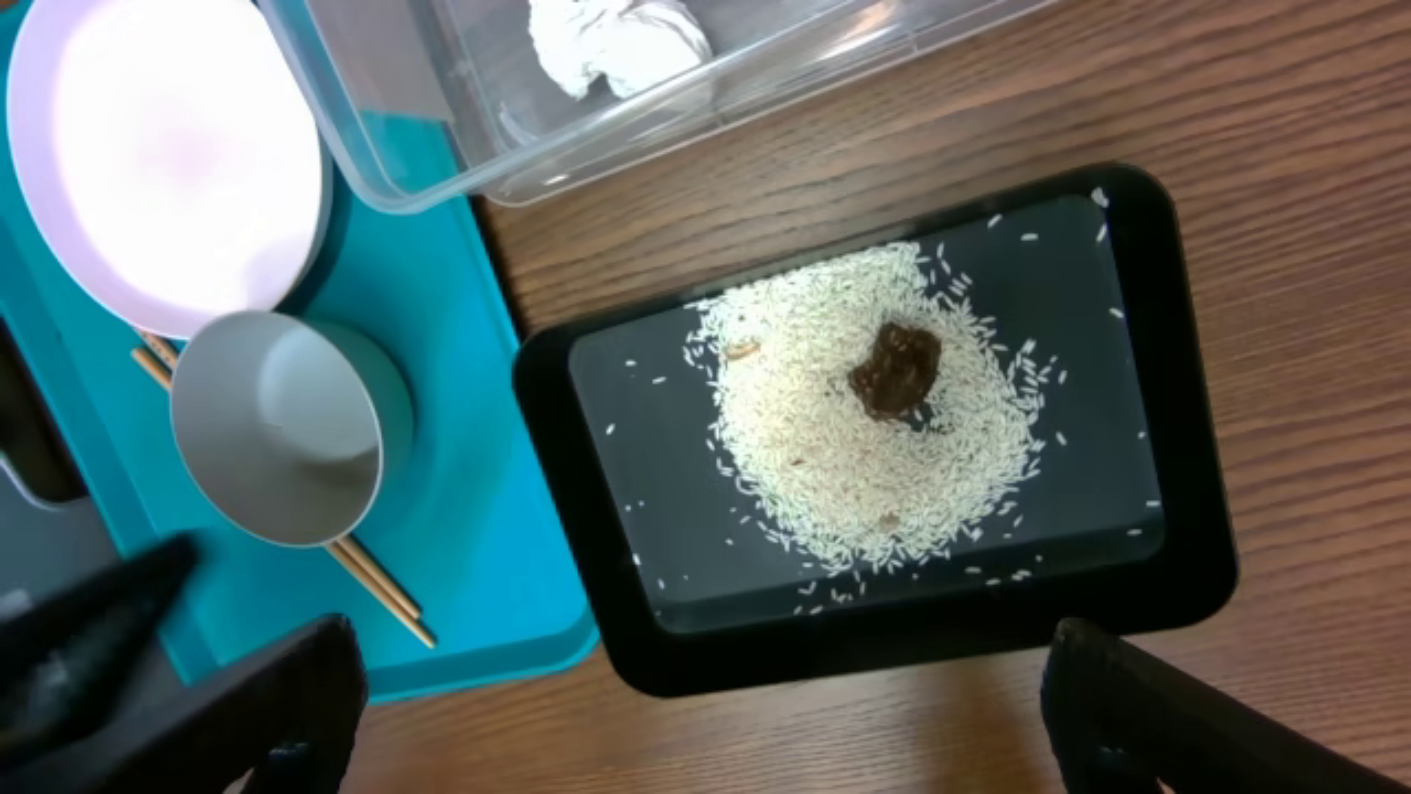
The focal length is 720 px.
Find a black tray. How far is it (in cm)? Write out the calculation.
Position in the image: (1118, 543)
Edges: (578, 560), (1199, 377)
Size in pixels = sqrt((1199 - 578)^2 + (560 - 377)^2) = 647 px
True size ≈ 27.7 cm
Distance from the camera = focal length * true size / size in pixels = 720 * 27.7 / 647 = 30.8 cm
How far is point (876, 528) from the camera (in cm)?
33.9
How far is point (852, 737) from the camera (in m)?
0.37
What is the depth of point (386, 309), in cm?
37.0
